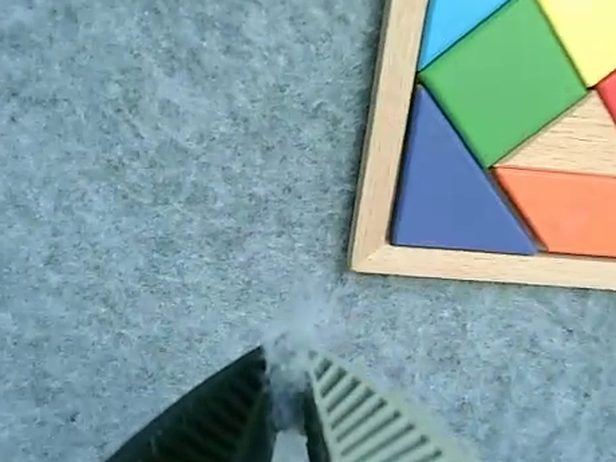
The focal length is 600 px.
Work out how far the surface at (367, 154) is from the camera's viewpoint. Use centimeters.
Answer: 17.9 cm
how far is it the surface at (243, 185) to the dark blue triangle at (447, 198)
Use centimeters.
Answer: 6.3 cm
What is the depth value of the dark blue triangle at (447, 198)? Use centimeters.
Answer: 18.3 cm
How far does the camera sit from the pale wood-coloured triangle at (581, 149)? Use centimeters.
Answer: 18.1 cm
From this vantage point, how far off is the green square at (508, 77)? Use centimeters.
Answer: 17.2 cm
Camera distance of the surface at (464, 366)? Use centimeters.
Answer: 21.4 cm
What's the extra depth of the surface at (22, 443) beyond the surface at (67, 47)? Use centimeters.
Answer: 3.8 cm
